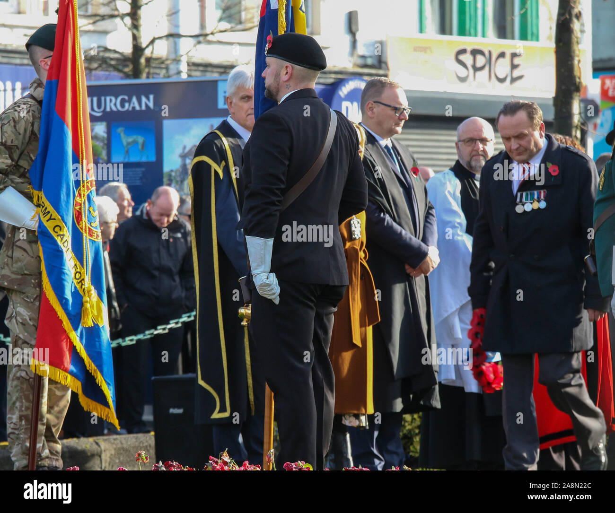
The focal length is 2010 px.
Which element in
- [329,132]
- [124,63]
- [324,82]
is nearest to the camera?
[329,132]

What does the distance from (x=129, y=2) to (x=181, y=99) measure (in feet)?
15.2

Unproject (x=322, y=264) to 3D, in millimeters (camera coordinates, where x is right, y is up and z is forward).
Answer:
(69, -35, 9234)

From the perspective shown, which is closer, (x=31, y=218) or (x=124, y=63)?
(x=31, y=218)

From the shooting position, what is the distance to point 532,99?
1500 inches

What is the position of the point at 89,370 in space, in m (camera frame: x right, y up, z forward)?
(-1.11, -0.58, 10.20)

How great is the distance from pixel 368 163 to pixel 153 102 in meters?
10.7

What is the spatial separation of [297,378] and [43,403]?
5.42ft

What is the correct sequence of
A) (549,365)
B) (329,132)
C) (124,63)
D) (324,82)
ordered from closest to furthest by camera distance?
(329,132)
(549,365)
(124,63)
(324,82)

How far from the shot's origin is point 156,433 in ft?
42.3

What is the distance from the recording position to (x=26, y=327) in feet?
33.0

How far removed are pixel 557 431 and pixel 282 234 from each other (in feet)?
12.1

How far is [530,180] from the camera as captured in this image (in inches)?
461

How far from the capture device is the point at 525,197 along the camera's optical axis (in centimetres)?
1169

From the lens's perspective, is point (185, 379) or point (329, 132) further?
point (185, 379)

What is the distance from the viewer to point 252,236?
885 centimetres

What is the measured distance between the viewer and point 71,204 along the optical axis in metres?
10.0

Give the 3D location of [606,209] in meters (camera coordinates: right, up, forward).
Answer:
(1.51, 0.24, 10.13)

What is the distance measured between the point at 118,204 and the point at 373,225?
7.35 meters

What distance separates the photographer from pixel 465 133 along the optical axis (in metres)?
14.1

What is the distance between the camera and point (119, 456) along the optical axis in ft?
43.8

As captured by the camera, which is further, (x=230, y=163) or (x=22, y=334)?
(x=230, y=163)

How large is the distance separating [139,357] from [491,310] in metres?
6.37
